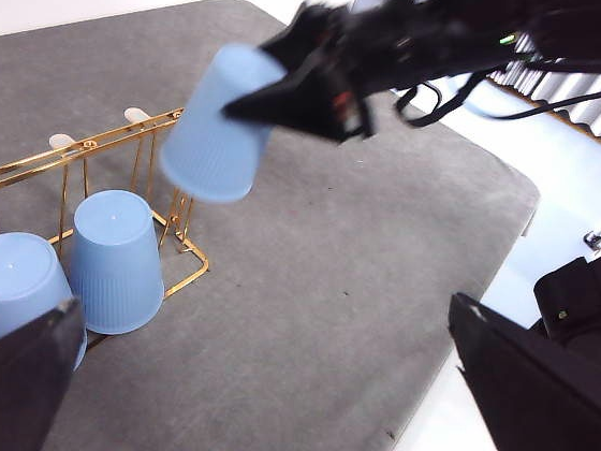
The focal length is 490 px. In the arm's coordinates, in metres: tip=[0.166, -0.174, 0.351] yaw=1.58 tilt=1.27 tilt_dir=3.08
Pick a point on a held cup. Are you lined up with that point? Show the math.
Held cup: pixel (217, 129)
Going straight down, the gripper lands: below the picture
Offset right in the picture ≈ -0.019 m
Offset up in the picture ≈ 0.218 m
Picture right, in the arm's axes = (cos(yaw), sin(yaw)) = (cos(1.58), sin(1.58)) = (-0.009, 1.000)
Picture up, in the arm's axes = (-sin(yaw), cos(yaw)) = (-1.000, -0.009)
Move = offset right × picture right + offset up × picture up = -0.019 × (-0.009, 1.000) + 0.218 × (-1.000, -0.009) = (-0.218, -0.021) m
Goal = tip + move = (0.166, -0.174) + (-0.218, -0.021) = (-0.052, -0.195) m
Length of the move = √((-0.218)² + (-0.021)²) = 0.219 m
Lined up (within 0.02 m)? 0.219 ≥ 0.02, so no
